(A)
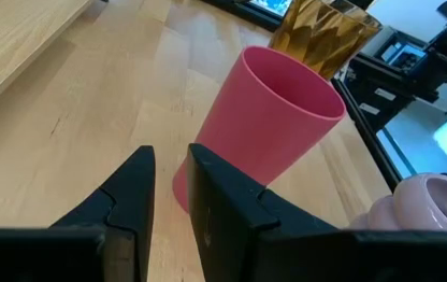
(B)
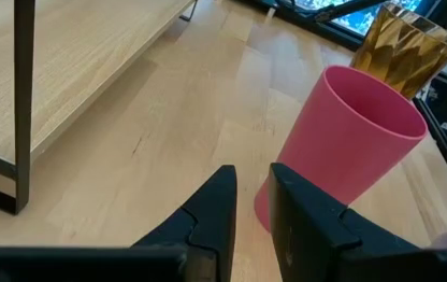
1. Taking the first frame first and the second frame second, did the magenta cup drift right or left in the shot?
right
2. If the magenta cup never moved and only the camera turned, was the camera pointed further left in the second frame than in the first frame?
yes
